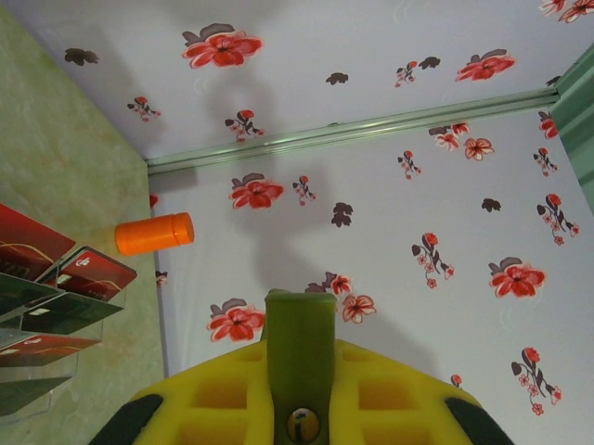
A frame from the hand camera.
Give me the range from the camera to point [566, 187]. Answer: 81.0 centimeters
Give me the range from the camera to point [81, 389]. Answer: 40.5 centimeters
Give me the range from the camera to point [290, 34]. Answer: 55.7 centimeters
Give me the range from the camera to point [520, 387]. Answer: 69.5 centimeters
Give me the range from the camera to point [487, 86]. Answer: 80.0 centimeters
Give me the range from the camera to point [378, 386]. Answer: 7.2 centimeters
What's the distance to point [400, 65] from the camera position? Answer: 67.9 centimeters
